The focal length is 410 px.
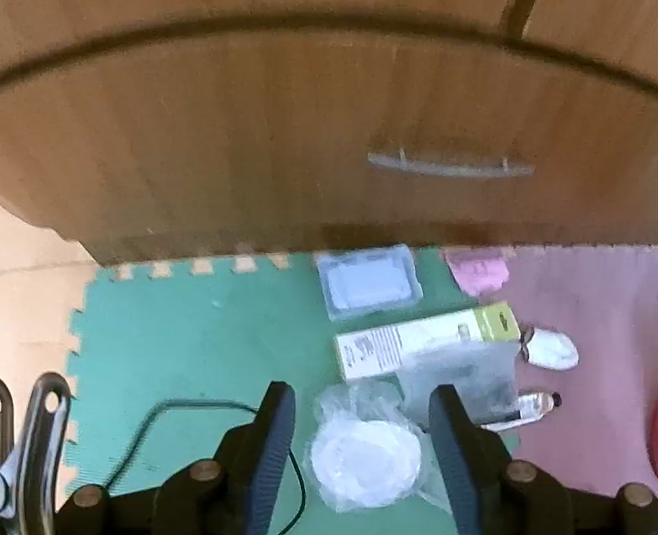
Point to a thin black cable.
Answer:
(142, 432)

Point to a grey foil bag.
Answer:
(461, 377)

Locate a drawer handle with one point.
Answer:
[451,169]

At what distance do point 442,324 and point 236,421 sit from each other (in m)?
0.261

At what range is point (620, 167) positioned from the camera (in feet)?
1.095

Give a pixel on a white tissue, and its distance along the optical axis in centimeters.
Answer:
(553,351), 45.2 centimeters

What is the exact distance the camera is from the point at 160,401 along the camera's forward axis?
1.407ft

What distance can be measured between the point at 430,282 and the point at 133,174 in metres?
0.381

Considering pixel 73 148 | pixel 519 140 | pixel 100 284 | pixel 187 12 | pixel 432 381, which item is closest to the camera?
pixel 187 12

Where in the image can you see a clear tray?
(369, 282)

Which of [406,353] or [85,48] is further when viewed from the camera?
[406,353]

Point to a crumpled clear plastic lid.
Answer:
(366,459)

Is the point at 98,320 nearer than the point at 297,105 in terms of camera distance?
No

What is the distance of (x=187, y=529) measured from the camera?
61 millimetres

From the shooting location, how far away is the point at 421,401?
16.53 inches

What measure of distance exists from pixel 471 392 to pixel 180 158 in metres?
0.391

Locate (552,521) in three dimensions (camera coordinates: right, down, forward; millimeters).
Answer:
(42, 48, 56)

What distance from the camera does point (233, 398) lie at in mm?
437

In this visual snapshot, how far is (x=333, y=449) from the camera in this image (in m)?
0.391

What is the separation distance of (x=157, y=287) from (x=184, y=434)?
0.193 metres

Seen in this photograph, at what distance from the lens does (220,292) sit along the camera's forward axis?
1.635 feet

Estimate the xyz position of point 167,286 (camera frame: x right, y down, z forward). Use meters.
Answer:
(-0.211, 0.023, 0.497)

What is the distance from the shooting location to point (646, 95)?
0.243 m
